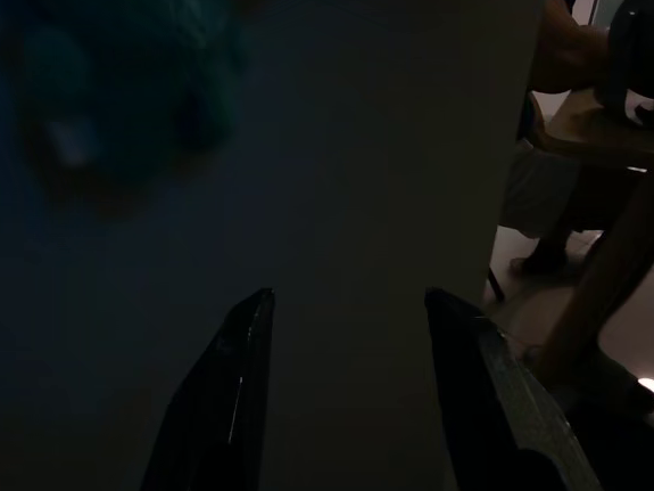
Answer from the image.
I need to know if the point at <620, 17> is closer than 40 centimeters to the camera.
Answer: No.
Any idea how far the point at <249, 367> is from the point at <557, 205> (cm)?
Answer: About 94.1 centimeters.
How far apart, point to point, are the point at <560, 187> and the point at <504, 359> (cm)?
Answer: About 90.9 centimeters.
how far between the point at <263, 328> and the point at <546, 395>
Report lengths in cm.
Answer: About 5.6 centimeters.
